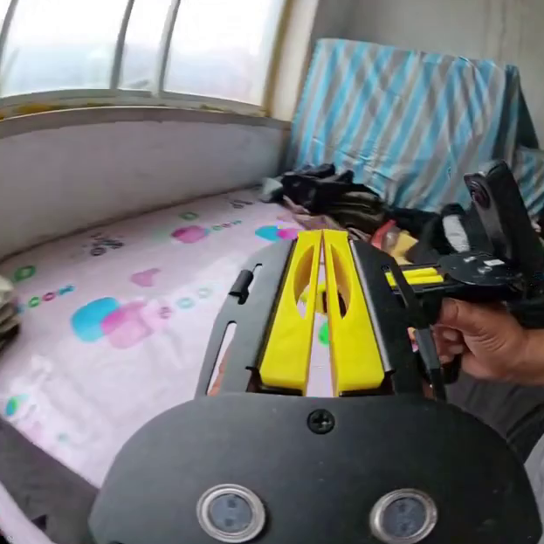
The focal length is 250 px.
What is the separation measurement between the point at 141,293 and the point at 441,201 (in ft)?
5.07

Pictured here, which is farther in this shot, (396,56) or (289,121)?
(289,121)

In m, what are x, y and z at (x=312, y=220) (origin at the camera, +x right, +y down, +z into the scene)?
(0.208, -0.269, 1.254)

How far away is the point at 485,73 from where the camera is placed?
0.80 metres

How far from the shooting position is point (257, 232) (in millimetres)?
1220

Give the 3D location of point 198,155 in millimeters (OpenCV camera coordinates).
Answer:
(-466, -681, 1358)

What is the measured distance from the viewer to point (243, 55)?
1.44 metres

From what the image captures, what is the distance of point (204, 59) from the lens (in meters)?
1.26

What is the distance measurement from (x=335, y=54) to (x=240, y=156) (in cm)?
109.4

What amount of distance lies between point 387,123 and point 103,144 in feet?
5.31

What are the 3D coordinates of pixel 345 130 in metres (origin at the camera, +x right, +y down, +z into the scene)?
(0.485, -0.971, 1.451)

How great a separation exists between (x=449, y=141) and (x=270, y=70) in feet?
5.19

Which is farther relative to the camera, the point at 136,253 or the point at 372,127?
the point at 372,127

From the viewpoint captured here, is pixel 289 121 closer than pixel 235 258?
No

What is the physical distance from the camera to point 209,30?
44.12 inches

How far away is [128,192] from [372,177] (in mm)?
1442

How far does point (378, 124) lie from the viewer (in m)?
1.30

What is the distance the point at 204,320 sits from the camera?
2.336ft

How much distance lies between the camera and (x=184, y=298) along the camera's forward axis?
0.78 m

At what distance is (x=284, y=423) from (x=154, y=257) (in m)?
1.01

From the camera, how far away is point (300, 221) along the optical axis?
1337 millimetres
